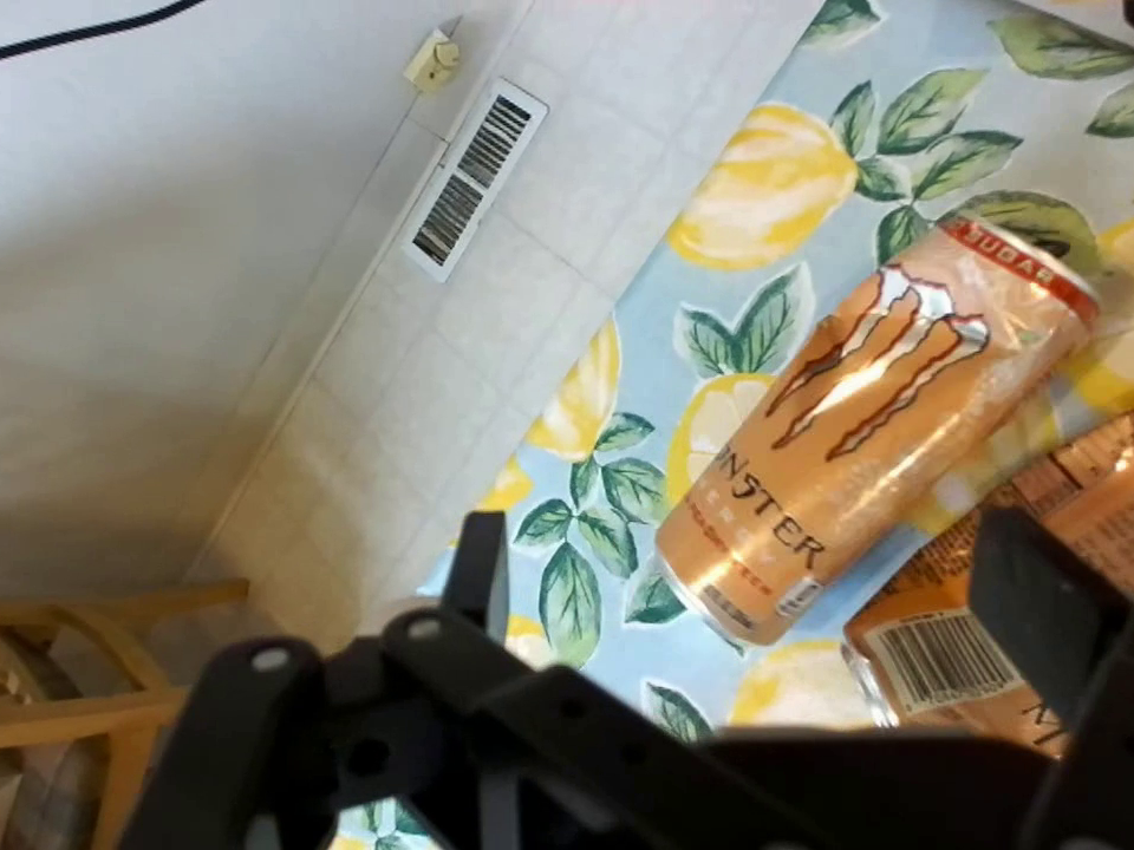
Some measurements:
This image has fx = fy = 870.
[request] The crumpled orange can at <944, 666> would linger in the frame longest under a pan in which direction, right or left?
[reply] right
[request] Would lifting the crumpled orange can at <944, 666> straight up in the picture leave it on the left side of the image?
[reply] no
